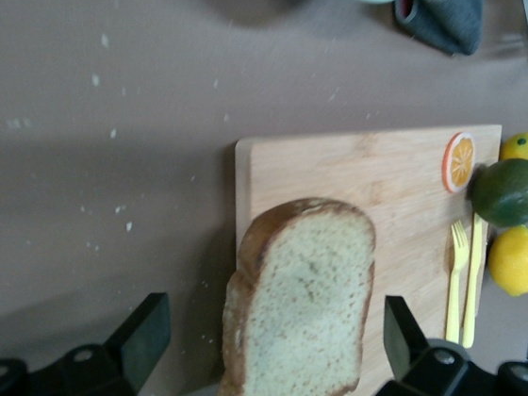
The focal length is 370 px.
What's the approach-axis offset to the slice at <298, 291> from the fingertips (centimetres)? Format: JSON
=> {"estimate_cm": 4.7}
